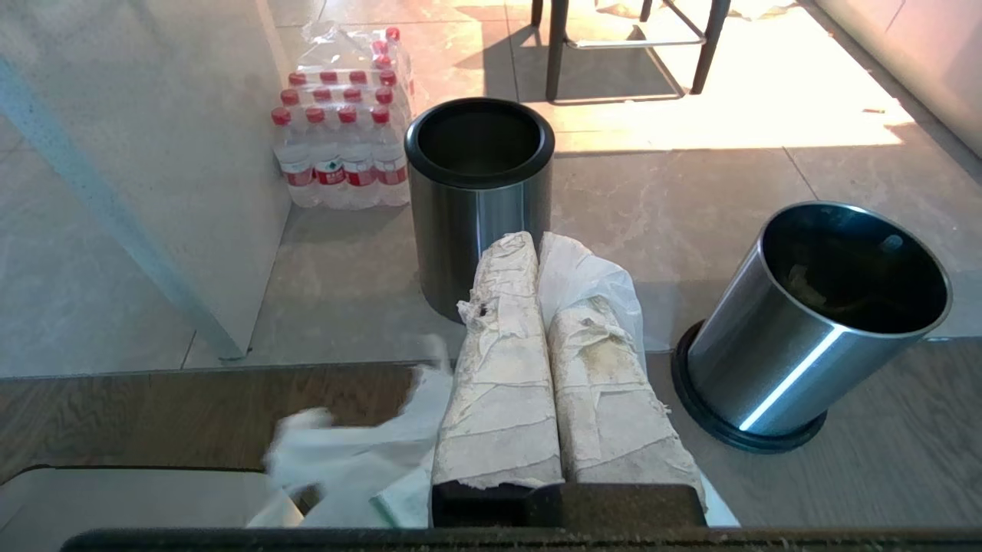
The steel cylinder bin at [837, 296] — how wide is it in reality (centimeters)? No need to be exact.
19cm
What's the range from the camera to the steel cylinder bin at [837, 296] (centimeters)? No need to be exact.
67cm
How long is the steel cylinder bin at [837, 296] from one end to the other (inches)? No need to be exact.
14in
